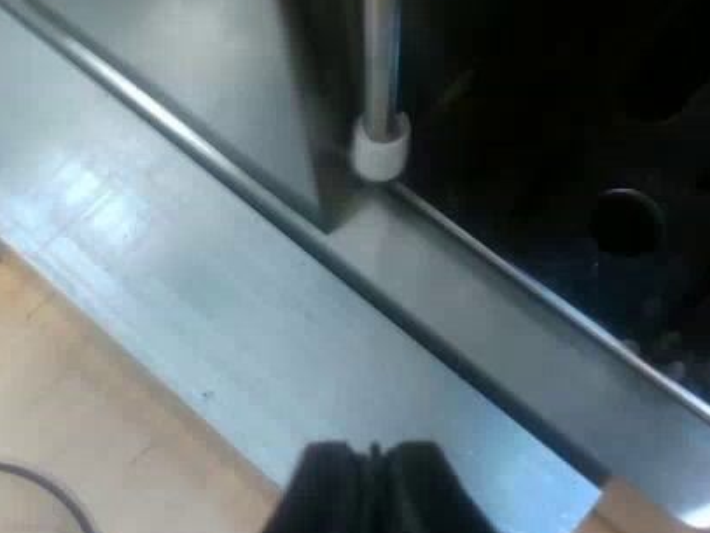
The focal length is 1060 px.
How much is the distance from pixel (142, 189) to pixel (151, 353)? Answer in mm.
48

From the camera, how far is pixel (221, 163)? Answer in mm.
286

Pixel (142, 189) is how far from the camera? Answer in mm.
283

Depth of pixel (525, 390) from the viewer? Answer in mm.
260

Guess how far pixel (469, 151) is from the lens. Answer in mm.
283

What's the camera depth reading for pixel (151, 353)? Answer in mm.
263

